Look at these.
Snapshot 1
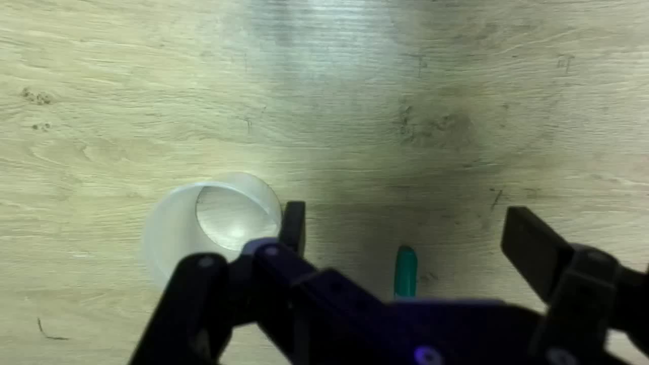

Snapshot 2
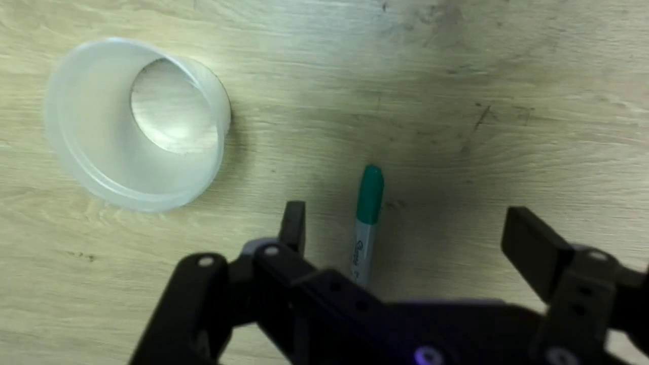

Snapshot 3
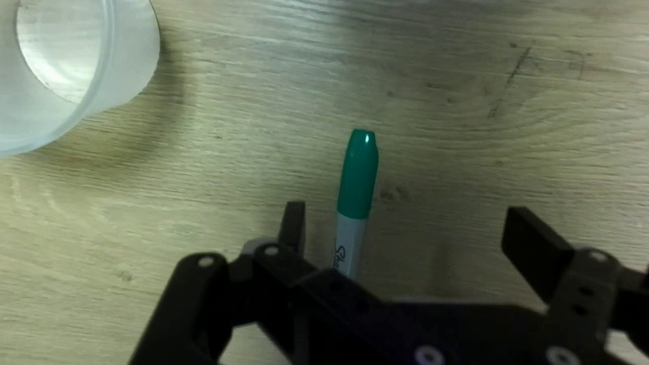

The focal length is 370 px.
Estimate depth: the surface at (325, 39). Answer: Approx. 21.5 centimeters
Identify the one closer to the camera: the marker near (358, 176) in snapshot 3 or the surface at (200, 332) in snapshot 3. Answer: The surface at (200, 332) in snapshot 3
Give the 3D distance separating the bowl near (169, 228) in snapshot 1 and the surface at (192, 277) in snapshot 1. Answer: Approx. 23.4 centimeters
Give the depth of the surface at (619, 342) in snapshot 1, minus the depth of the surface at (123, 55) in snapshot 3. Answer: 25.4 centimeters
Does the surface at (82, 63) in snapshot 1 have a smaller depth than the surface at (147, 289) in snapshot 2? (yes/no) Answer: Yes
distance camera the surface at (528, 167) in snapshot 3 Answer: Approx. 23.0 centimeters
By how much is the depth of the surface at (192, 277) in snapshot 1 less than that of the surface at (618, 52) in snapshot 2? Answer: 18.4 centimeters
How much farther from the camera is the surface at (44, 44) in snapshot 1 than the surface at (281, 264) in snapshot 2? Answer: 20.7 centimeters
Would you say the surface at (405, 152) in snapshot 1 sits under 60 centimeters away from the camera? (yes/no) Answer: Yes
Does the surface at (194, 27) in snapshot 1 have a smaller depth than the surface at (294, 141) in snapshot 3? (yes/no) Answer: No
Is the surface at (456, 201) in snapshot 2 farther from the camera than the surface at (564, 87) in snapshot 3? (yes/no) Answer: Yes
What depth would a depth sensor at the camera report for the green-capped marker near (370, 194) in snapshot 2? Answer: Approx. 32.4 centimeters
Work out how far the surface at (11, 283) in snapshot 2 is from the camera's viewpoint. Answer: Approx. 38.2 centimeters
